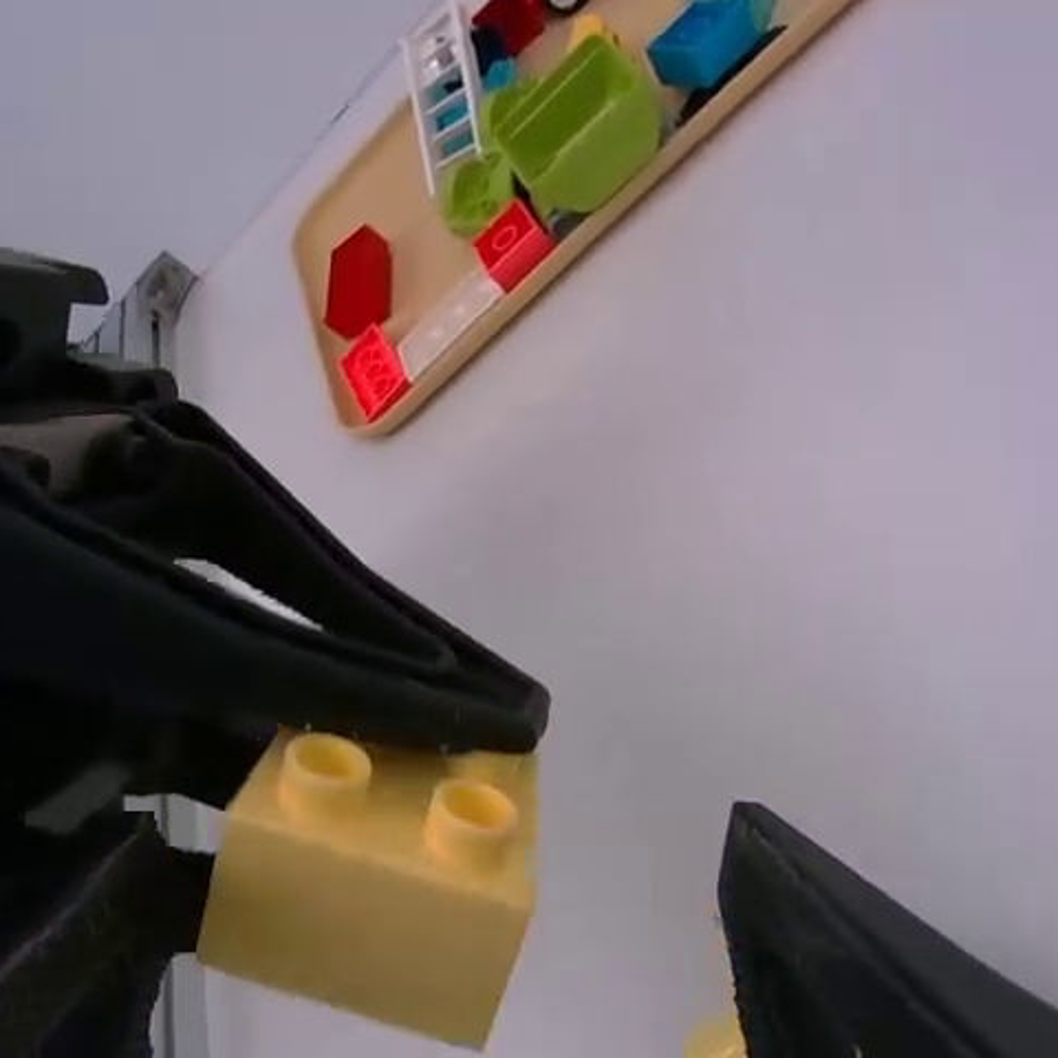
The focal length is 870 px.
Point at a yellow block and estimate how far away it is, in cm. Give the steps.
Pixel: (366, 909)
Edges: (225, 830), (535, 908)
Apparent size = √((535 − 225)² + (908 − 830)²) = 320 px
True size ≈ 3.1 cm
Distance = focal length × true size ÷ apparent size = 870 × 3.1 ÷ 320 = 8.4 cm
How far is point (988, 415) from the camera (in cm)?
24.3
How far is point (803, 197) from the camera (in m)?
0.323
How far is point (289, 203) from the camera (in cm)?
67.9
